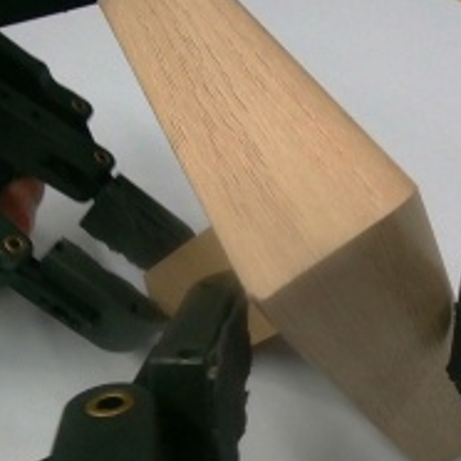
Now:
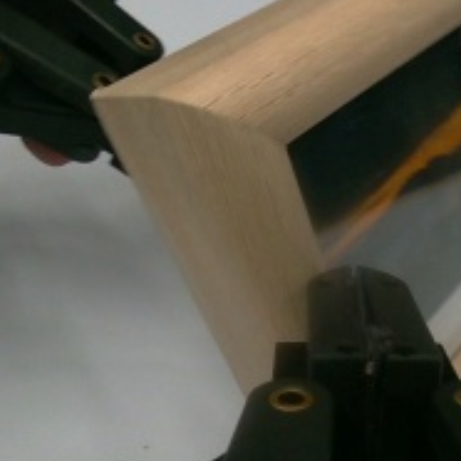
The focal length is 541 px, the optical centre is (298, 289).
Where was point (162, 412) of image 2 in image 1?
hidden
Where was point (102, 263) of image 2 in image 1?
hidden
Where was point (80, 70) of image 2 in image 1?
moved
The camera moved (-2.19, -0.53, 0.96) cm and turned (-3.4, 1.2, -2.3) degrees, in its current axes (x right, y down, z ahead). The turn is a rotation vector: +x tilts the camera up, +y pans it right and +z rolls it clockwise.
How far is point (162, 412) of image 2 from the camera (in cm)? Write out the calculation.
Same point in image 1: hidden, so can't triangulate
Estimated depth ≈ 17.5 cm
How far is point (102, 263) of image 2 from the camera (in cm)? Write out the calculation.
Same point in image 1: hidden, so can't triangulate
Estimated depth ≈ 21.3 cm
